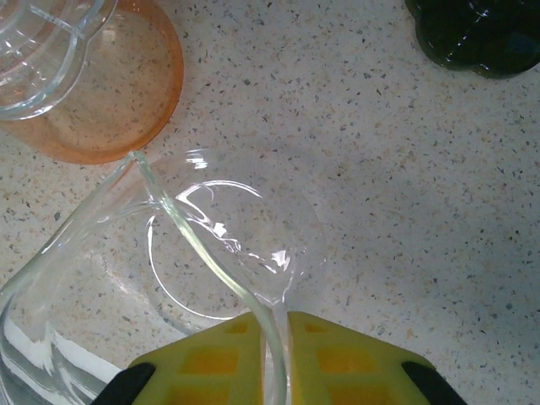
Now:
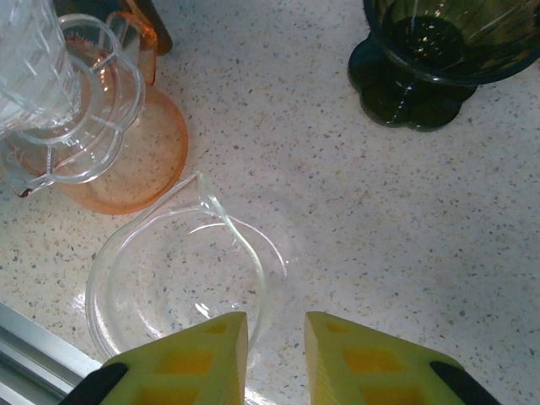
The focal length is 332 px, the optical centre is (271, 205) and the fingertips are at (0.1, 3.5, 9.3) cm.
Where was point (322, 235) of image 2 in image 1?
[352, 205]
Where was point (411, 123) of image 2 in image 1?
[477, 66]
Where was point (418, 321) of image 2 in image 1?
[457, 313]
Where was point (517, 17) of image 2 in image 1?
out of view
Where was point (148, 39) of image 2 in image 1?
out of view
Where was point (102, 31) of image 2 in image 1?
out of view
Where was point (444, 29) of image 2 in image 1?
out of view
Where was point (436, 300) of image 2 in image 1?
[481, 290]
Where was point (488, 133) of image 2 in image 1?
out of view
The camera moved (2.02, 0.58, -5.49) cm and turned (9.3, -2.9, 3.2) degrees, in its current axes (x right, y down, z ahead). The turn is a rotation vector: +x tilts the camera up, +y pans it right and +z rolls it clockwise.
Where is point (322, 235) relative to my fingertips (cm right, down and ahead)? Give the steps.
Match in image 1: (352, 205)
Lens distortion: small
With the camera's turn undone = (352, 205) rotated by (-9.3, 2.9, -3.2) degrees = (373, 255)
Parallax in x = 373 − 322 = 51 px
Pixels from centre = 373 − 271 = 102 px
Depth = (focal length × move right − pixels from centre × move ahead) / parallax = (332 × 2.02 − 102 × (-5.49)) / 51 = (670.64 − (-559.98)) / 51 = 1230.62 / 51 = 24.1 cm
Right of the camera = (x − centre x) × depth / focal length = (322 − 271) × 24.1 / 332 = 3.7 cm
Down from the camera = (y − centre y) × depth / focal length = (235 − 205) × 24.1 / 332 = 2.2 cm
Offset = (right, down, depth) − fingertips = (3.7, 2.2, 24.1) − (0.1, 3.5, 9.3) = (3.6, -1.3, 14.8) cm
Is that point where the fingertips would close? no
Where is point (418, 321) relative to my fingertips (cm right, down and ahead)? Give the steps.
Match in image 1: (457, 313)
Lens distortion: small
With the camera's turn undone = (457, 313) rotated by (-9.3, 2.9, -3.2) degrees = (502, 369)
Parallax in x = 502 − 418 = 84 px
Pixels from centre = 502 − 271 = 231 px
Depth = (focal length × move right − pixels from centre × move ahead) / parallax = (332 × 2.02 − 231 × (-5.49)) / 84 = (670.64 − (-1268.19)) / 84 = 1938.83 / 84 = 23.1 cm
Right of the camera ≈ 10.4 cm
Down from the camera ≈ 8.2 cm
Offset = (right, down, depth) − fingertips = (10.4, 8.2, 23.1) − (0.1, 3.5, 9.3) = (10.3, 4.7, 13.8) cm
Is that point where the fingertips would close? no
